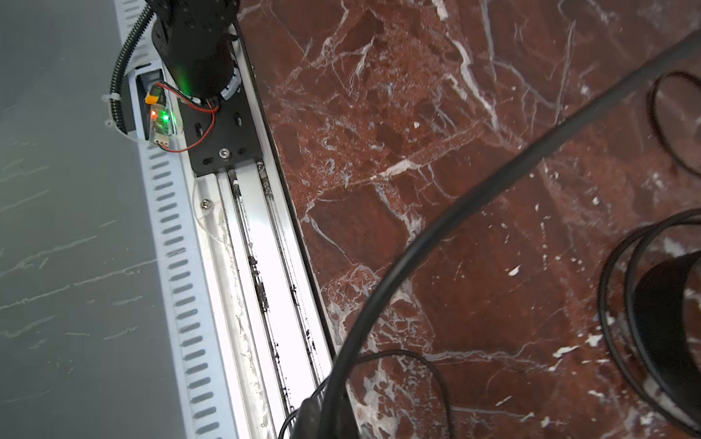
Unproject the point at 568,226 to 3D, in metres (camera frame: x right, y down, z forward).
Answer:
(0.211, 0.007, 0.340)

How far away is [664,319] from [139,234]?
461 mm

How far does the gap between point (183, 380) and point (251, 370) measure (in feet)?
0.19

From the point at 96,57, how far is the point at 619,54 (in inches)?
23.49

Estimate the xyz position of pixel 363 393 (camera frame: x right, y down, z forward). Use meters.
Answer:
(0.010, 0.138, 0.274)

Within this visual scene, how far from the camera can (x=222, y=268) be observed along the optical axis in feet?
0.95

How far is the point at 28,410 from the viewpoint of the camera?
238mm

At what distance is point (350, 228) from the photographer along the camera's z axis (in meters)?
0.32

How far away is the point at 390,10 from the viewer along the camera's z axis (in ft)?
1.32

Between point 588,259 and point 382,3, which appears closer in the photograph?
point 588,259

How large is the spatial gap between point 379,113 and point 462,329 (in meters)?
0.22

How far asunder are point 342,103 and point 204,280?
0.22 meters

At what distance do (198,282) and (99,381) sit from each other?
0.353 ft

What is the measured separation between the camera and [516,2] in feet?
1.39

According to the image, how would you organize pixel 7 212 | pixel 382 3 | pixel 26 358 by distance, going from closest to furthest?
pixel 26 358
pixel 7 212
pixel 382 3

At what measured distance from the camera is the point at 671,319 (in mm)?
286

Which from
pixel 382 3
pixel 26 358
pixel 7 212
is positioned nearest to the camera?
pixel 26 358

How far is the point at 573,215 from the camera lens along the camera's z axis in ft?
1.13

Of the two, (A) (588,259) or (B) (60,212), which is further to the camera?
(A) (588,259)

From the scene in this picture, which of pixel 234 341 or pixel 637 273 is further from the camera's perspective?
pixel 637 273

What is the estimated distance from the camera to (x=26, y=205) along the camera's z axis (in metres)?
0.29

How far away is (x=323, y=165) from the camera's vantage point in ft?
1.09

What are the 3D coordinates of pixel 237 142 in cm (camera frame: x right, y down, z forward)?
(-11.5, -7.2, 31.9)
